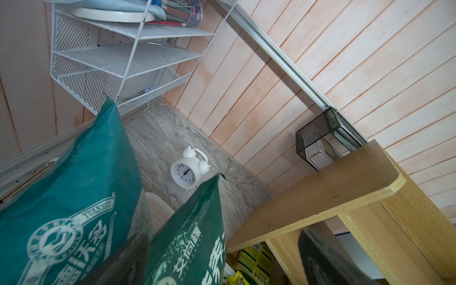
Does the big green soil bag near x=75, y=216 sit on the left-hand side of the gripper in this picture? yes
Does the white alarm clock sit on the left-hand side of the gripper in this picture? yes
